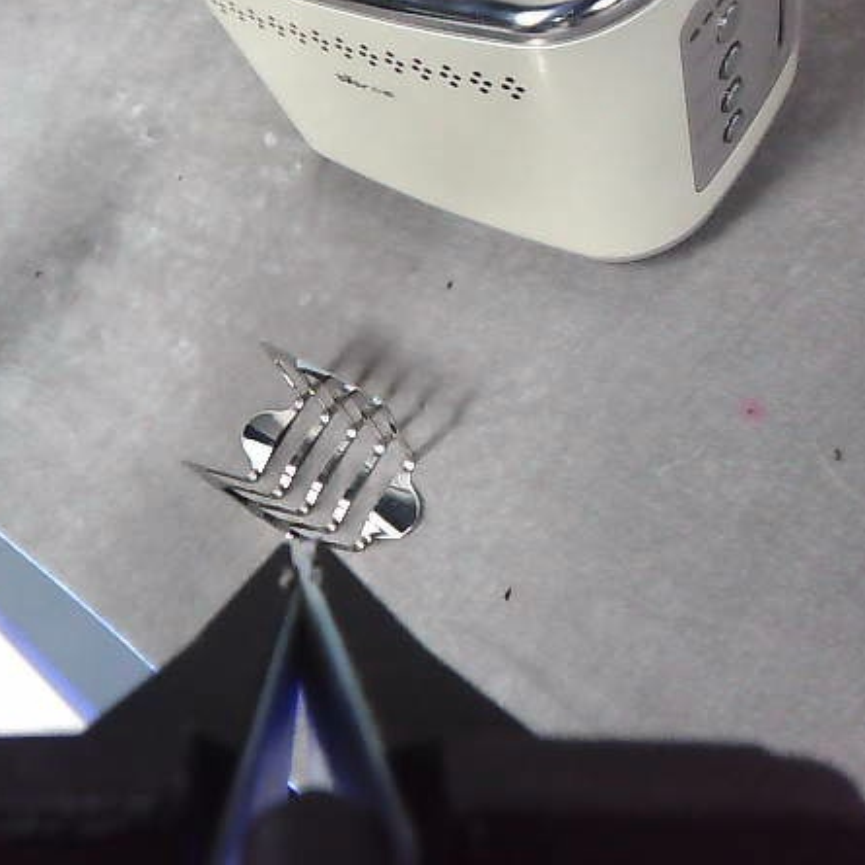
**Question:** Where's the toaster at (519, 80) relative to you, gripper frame, all three ways (centimeters)? Count right and up and forward as positive.
**Answer:** (8, 6, 22)

**Question:** Can you confirm the rack at (323, 455) lies to the right of the end effector? (yes/no)
**Answer:** yes

**Question:** Please estimate how far the rack at (323, 455) lies ahead of the gripper tips along its pointing axis. Give it in centimeters.
**Answer:** 32

